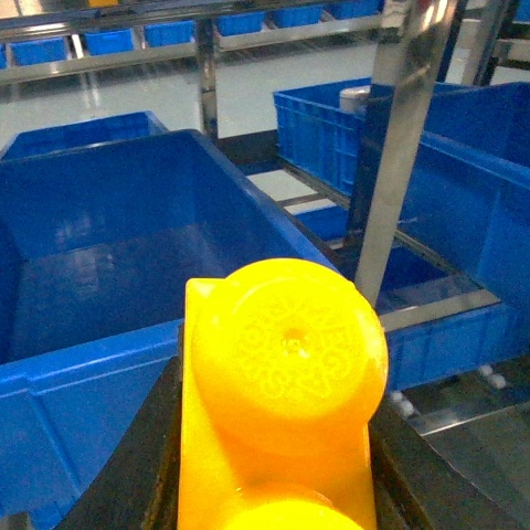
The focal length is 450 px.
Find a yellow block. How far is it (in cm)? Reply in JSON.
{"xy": [282, 387], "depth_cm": 6.3}
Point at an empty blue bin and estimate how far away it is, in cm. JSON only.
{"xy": [61, 287], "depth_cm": 68.7}
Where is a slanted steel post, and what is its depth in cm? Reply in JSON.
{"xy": [396, 145], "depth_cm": 40.9}
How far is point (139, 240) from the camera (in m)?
0.77
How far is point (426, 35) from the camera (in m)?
0.34
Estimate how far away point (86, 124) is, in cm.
108.6
